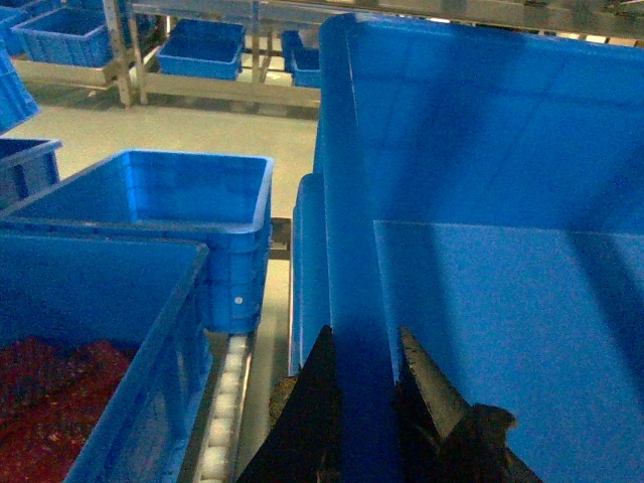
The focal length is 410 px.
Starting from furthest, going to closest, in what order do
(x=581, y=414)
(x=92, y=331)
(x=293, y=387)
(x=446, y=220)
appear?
(x=92, y=331) → (x=446, y=220) → (x=581, y=414) → (x=293, y=387)

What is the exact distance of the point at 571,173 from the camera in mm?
302

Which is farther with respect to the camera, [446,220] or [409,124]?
[446,220]

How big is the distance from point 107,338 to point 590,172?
0.531 metres

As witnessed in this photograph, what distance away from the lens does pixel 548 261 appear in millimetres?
334

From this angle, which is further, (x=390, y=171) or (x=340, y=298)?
(x=390, y=171)

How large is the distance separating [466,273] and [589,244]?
12.5 cm

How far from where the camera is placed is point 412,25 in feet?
0.721

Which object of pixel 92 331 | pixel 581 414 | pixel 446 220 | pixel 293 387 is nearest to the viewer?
pixel 293 387

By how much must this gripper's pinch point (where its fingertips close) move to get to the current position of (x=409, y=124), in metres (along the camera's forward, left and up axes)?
(0.159, -0.040, 0.104)

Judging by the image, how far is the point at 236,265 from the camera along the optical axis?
520 millimetres

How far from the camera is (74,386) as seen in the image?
41.4 cm

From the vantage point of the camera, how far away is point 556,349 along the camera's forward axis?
0.939 feet

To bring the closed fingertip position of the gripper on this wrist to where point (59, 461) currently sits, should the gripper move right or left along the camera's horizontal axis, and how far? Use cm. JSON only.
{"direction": "left", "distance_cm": 24.1}

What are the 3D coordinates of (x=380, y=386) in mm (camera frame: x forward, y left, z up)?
(87, -10, -29)

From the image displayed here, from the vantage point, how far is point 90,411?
394mm

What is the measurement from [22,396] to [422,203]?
0.416 metres

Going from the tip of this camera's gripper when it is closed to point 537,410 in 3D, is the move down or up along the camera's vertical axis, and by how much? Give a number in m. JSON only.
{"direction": "down", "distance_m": 0.076}

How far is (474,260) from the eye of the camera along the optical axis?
326mm

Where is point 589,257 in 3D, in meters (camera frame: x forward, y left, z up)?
(0.343, -0.216, -0.004)

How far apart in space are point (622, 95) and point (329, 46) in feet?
0.609

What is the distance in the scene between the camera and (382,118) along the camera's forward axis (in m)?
0.256

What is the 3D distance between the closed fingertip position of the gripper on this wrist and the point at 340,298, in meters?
0.013

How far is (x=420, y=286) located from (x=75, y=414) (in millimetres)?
344

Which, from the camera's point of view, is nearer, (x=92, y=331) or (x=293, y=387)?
(x=293, y=387)

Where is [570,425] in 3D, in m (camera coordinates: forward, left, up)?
(0.251, -0.146, -0.106)

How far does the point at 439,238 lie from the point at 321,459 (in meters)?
0.289
